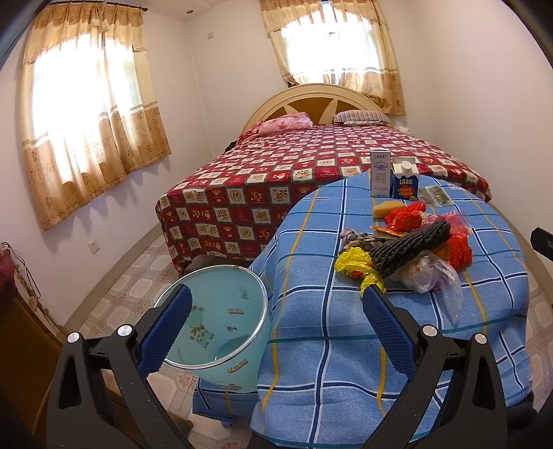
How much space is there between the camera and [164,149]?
73.22 inches

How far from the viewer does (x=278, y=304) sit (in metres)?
0.33

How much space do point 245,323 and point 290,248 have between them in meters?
0.23

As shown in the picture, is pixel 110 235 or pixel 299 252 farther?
pixel 110 235

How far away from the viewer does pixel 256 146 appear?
164.8 centimetres

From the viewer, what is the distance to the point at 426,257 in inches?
8.95

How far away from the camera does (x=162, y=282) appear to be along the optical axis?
1294mm

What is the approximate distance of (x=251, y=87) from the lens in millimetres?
2332

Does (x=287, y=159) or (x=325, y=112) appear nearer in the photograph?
(x=287, y=159)

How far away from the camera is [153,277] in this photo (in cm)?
135.8

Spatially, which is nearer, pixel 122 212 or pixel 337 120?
pixel 122 212

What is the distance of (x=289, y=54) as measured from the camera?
2.02 metres

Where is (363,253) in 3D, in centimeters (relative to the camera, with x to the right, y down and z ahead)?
(12.8, 3.9, 29.7)

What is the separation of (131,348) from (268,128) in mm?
2344

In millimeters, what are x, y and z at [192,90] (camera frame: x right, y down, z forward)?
(-1135, -1841, 2272)

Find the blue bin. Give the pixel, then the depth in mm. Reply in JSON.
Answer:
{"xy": [214, 331], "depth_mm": 459}

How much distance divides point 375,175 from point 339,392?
496 millimetres

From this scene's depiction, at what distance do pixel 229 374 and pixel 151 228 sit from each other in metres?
1.96
